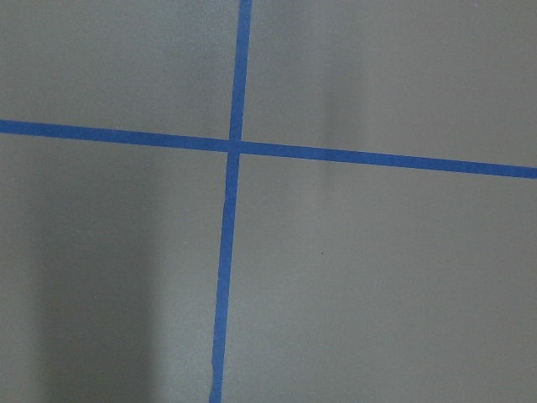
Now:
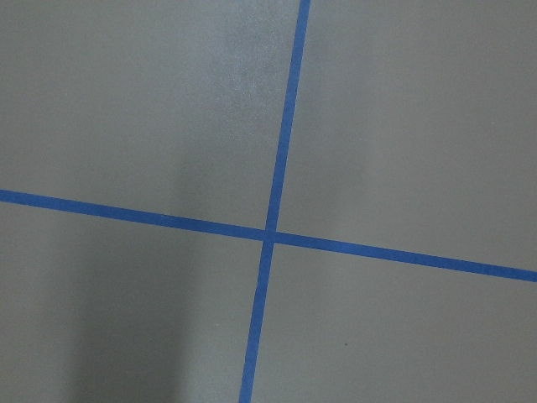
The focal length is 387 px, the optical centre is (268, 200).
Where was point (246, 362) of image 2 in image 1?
[219, 278]
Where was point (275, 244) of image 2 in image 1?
[241, 155]
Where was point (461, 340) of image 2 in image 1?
[441, 241]
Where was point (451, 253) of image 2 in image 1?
[431, 153]
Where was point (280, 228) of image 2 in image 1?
[245, 137]
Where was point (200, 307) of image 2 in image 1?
[165, 226]
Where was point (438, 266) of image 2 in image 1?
[417, 167]
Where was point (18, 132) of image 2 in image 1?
out of view
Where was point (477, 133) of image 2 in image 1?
[459, 18]
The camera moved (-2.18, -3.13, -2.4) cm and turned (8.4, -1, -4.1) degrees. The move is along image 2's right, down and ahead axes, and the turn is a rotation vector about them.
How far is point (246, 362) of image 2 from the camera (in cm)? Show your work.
In image 1: (219, 278)
Lens distortion: small
Without the rotation = (219, 278) rotated by (-8.4, 1, 4.1) degrees = (216, 335)
Shift in x = 216 − 246 = -30 px
Pixels from centre = 216 − 268 = -52 px
Depth = (focal length × move right − pixels from centre × move ahead) / shift = (387 × (-2.18) − (-52) × (-2.4)) / (-30) = (-843.66 − 124.8) / (-30) = -968.46 / (-30) = 32.3 cm
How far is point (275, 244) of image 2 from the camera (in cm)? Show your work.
In image 1: (241, 155)
Lens distortion: small
Without the rotation = (241, 155) rotated by (-8.4, 1, 4.1) degrees = (249, 210)
Shift in y = 210 − 244 = -34 px
Pixels from centre = 210 − 200 = 10 px
Depth = (focal length × move down − pixels from centre × move ahead) / shift = (387 × (-3.13) − 10 × (-2.4)) / (-34) = (-1211.31 − (-24)) / (-34) = -1187.31 / (-34) = 34.9 cm
